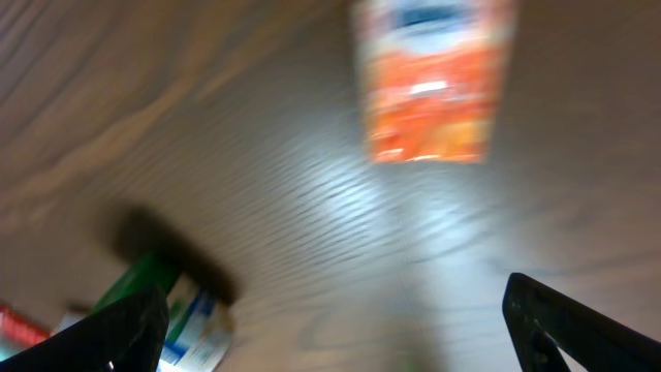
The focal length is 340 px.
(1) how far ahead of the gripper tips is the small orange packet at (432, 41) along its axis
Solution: Around 91 millimeters to go.
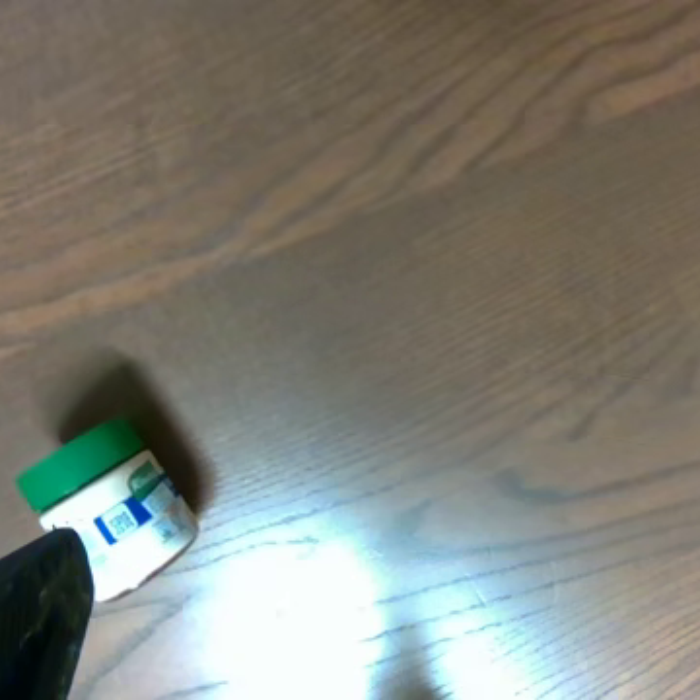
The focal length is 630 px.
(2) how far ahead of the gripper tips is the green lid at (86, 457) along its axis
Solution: Around 204 millimeters to go.
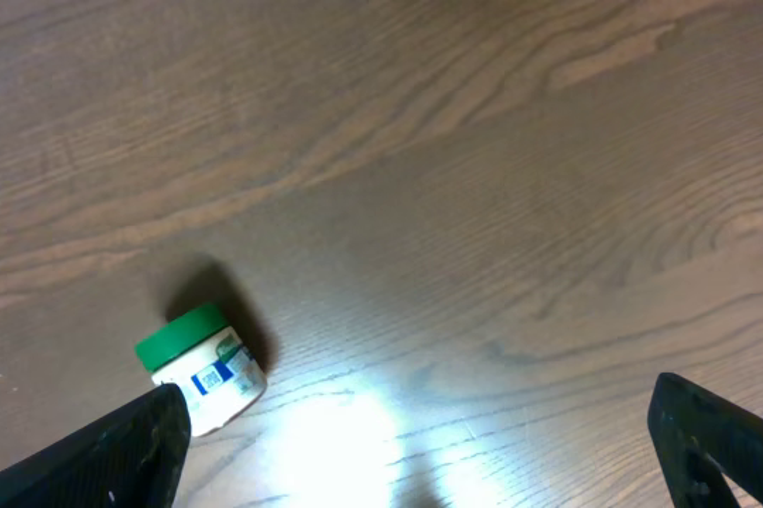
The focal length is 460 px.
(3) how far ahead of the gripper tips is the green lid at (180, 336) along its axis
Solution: Around 201 millimeters to go.
